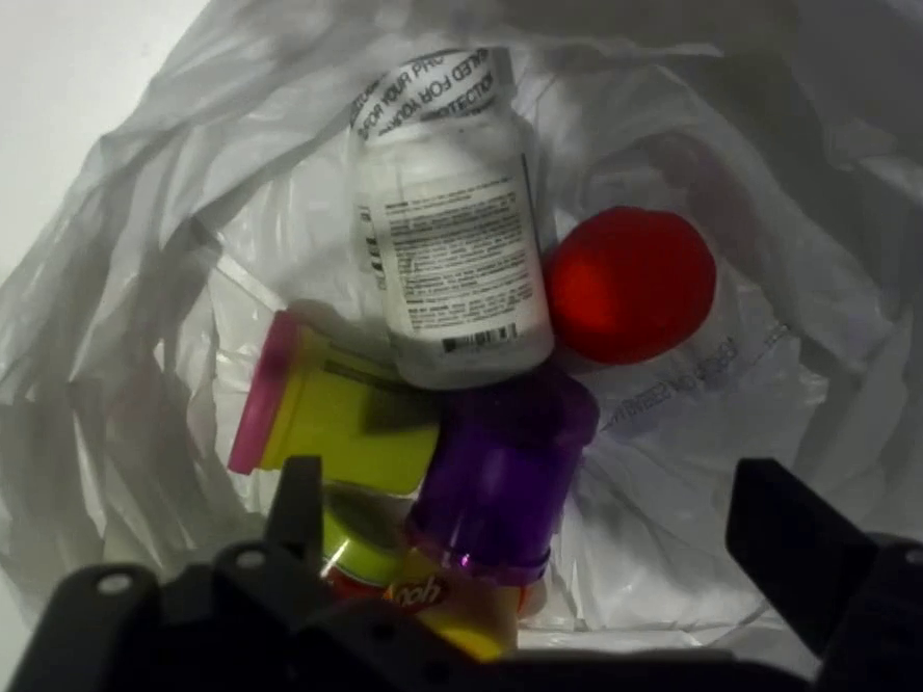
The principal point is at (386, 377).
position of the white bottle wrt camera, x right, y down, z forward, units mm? (14, -38, 178)
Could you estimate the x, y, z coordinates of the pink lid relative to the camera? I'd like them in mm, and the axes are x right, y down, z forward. (-29, -12, 212)
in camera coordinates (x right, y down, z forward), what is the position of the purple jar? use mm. (36, 12, 207)
